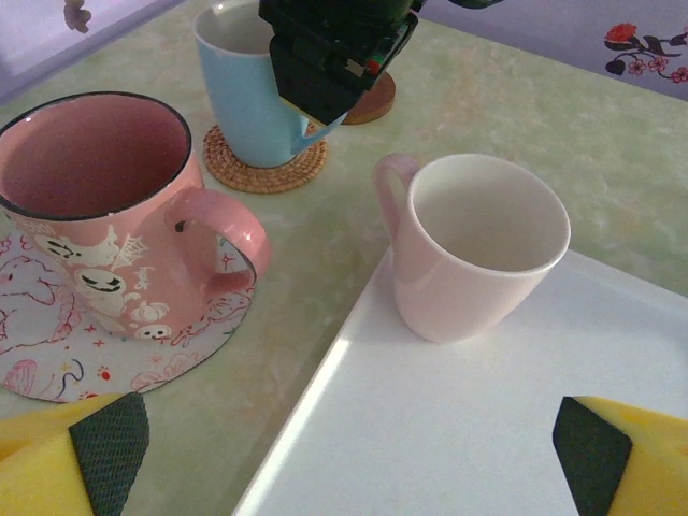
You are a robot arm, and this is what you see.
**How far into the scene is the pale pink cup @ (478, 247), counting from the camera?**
26.0 cm

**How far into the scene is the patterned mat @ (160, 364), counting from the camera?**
25.3 cm

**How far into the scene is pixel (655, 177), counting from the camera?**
40.0 cm

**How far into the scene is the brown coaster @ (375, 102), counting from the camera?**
41.7 cm

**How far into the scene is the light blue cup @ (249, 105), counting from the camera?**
29.3 cm

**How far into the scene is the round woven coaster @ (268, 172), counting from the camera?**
35.3 cm

